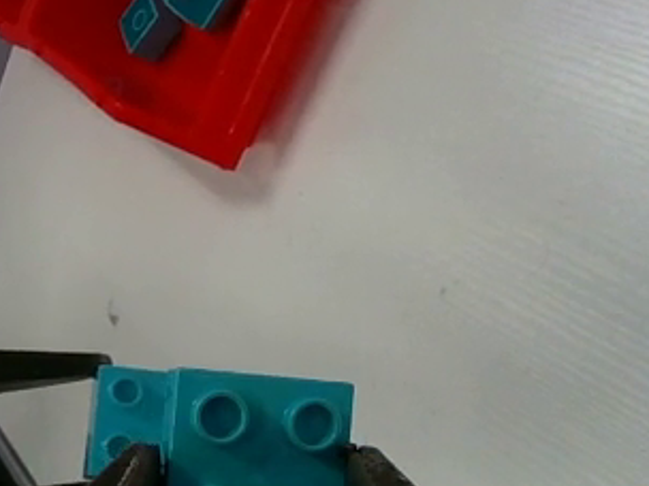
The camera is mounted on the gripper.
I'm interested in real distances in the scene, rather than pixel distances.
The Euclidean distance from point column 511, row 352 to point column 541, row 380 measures 1.7 centimeters.
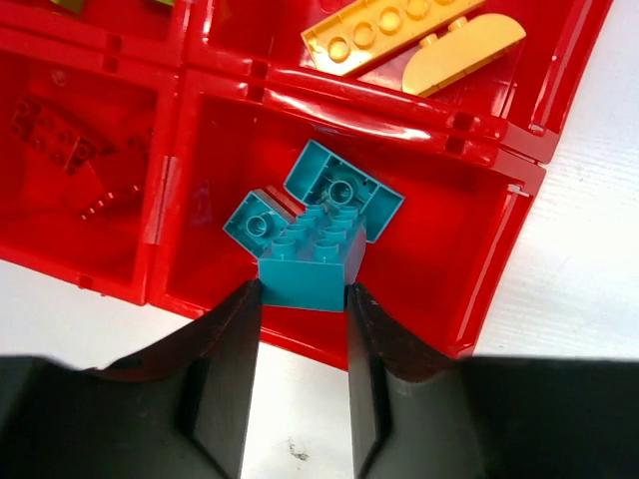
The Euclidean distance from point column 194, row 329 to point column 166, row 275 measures 11.0 centimeters.
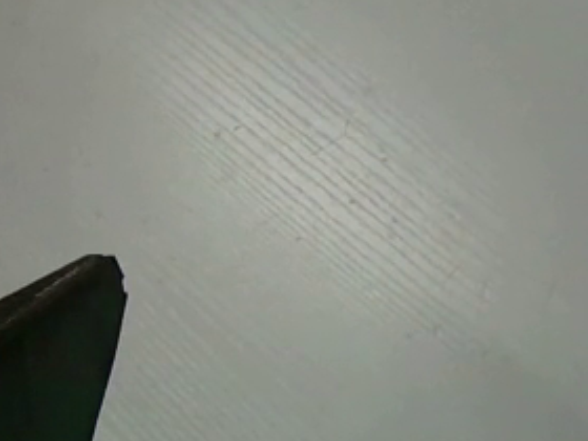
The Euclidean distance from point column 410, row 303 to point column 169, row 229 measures 9.2 centimeters.
